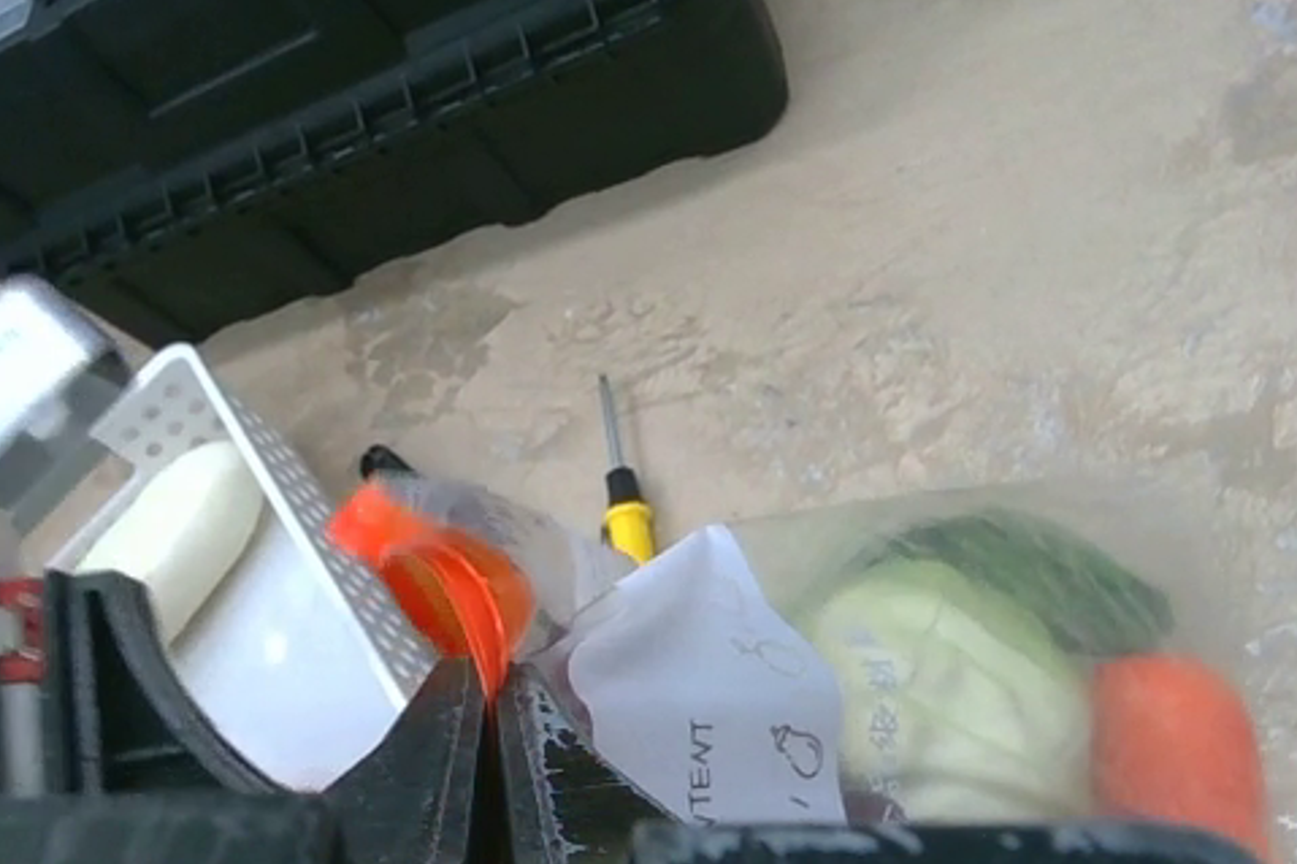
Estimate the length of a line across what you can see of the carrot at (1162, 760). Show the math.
Physical size ≈ 4.4 cm
Edge pixels: (1094, 763), (1256, 758)
Size in the image = sqrt((1256 - 1094)^2 + (763 - 758)^2) = 162 px
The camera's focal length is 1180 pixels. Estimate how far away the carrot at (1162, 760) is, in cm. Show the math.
Depth = focal length * physical size / size in the image = 1180 * 4.4 / 162 = 32.0 cm
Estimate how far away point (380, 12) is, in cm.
47.1
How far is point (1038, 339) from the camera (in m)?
0.423
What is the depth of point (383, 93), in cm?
49.2
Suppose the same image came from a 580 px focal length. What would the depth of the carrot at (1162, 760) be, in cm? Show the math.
Depth = focal length * physical size / size in the image = 580 * 4.4 / 162 = 15.8 cm
